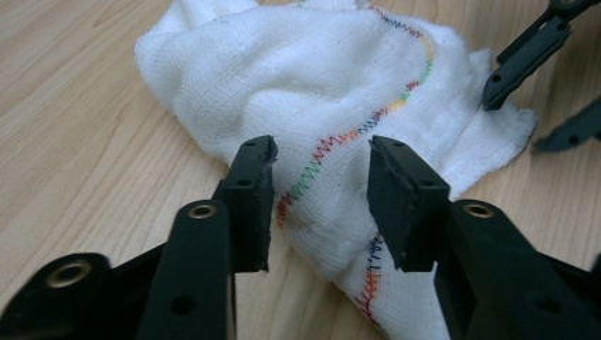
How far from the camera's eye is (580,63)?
0.552ft

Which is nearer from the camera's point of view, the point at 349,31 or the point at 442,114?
the point at 349,31

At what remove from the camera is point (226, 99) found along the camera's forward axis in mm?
114

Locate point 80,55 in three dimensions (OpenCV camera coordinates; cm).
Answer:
(-13.1, -6.8, 18.1)

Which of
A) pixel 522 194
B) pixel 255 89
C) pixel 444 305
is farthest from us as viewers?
pixel 522 194

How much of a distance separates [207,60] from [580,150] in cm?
17.1

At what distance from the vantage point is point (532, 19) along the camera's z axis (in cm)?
18.5

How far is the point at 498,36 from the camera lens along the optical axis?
179 millimetres

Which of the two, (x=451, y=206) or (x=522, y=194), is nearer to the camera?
(x=451, y=206)

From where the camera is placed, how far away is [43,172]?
0.476 feet

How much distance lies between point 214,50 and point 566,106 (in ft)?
0.565

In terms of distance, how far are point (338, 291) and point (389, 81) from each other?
0.088 meters

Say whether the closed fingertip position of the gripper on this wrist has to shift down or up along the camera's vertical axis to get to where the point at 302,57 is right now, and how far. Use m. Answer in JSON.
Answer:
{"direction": "up", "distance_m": 0.037}

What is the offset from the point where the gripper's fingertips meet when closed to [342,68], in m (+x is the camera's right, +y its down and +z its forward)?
(0.011, -0.035, 0.011)

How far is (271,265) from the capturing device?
0.123 m

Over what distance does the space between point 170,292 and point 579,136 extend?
0.153m

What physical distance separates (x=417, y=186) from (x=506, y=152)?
0.324 feet

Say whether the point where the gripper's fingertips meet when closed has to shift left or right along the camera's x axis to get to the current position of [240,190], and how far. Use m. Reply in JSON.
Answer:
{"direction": "left", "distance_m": 0.019}

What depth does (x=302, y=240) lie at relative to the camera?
0.355ft

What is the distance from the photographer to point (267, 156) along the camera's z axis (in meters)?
0.091

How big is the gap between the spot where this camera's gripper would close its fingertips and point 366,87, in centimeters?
4.0

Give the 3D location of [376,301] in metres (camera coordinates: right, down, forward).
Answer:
(0.026, 0.045, 0.105)

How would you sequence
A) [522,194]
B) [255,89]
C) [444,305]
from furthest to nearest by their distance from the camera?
1. [522,194]
2. [255,89]
3. [444,305]

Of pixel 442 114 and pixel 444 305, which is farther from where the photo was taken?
pixel 442 114

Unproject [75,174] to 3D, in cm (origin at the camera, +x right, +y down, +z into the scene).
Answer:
(-10.6, 0.2, 14.4)

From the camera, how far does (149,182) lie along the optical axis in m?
0.141

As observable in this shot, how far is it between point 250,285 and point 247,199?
0.195ft
